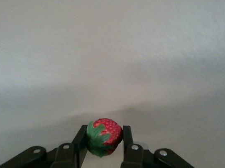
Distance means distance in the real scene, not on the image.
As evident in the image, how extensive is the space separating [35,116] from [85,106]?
66mm

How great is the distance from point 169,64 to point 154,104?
0.185 ft

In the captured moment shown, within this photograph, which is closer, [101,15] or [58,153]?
[58,153]

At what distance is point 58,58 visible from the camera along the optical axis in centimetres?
20.4

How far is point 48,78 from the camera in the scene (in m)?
0.205

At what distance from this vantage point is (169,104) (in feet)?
0.697

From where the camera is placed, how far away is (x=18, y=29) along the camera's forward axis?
0.655 ft

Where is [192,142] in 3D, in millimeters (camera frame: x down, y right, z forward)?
(81, 109, 217)

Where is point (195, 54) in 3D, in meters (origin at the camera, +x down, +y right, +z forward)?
(-0.039, 0.109, 0.208)

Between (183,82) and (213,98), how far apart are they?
47 millimetres

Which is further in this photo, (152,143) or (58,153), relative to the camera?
(152,143)

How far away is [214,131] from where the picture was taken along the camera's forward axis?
0.217 meters

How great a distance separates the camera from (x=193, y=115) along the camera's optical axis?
215 mm

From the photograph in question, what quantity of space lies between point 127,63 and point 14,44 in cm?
14.4

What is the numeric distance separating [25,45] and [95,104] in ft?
0.376

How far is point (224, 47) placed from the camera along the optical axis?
0.209m

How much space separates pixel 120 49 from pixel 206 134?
0.165 metres

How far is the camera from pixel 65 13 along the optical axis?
7.85 inches

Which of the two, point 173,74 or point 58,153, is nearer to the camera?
point 58,153

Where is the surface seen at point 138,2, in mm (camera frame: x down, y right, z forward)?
(-105, 33, 201)

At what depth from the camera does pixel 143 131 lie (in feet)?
0.702
